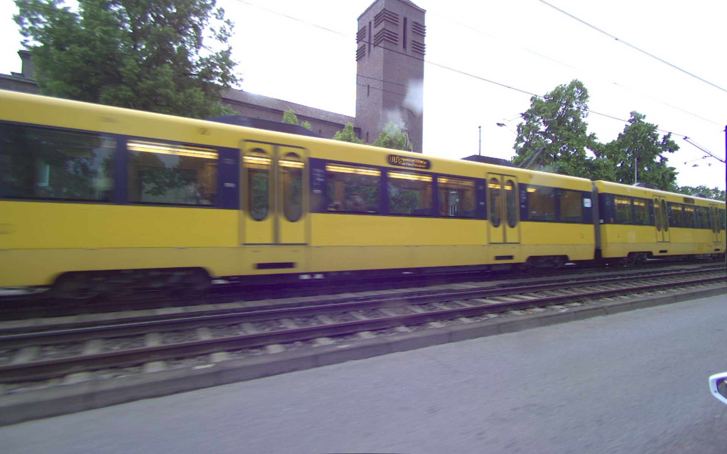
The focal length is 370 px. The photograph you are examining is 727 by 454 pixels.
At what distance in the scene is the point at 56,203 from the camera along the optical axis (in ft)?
19.7

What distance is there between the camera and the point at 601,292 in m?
8.93

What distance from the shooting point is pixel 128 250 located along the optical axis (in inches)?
258

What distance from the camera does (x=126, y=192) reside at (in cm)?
652

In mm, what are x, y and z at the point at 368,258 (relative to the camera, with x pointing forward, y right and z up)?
(9091, 62, -669)

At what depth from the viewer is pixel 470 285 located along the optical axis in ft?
32.2

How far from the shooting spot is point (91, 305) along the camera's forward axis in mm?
7696

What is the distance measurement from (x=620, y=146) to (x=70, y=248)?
55.3 meters

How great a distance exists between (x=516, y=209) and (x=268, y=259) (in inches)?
324

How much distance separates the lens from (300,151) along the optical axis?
327 inches

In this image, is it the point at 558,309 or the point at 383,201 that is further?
the point at 383,201

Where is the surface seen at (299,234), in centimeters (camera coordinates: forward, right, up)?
(819, -146, -10)

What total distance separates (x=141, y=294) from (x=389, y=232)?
5.49 meters

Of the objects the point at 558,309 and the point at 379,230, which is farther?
the point at 379,230

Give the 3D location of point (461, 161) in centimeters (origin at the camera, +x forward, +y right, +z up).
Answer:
(1090, 279, 191)

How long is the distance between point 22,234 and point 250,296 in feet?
12.8

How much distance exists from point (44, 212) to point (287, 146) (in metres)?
4.32

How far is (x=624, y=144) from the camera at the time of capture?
45735 millimetres

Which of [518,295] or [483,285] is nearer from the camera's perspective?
[518,295]

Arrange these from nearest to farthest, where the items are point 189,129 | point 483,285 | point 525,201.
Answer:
point 189,129, point 483,285, point 525,201

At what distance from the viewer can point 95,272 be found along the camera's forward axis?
6.31 metres

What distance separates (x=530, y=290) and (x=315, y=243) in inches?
233

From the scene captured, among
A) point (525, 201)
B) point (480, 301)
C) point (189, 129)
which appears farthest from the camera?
point (525, 201)
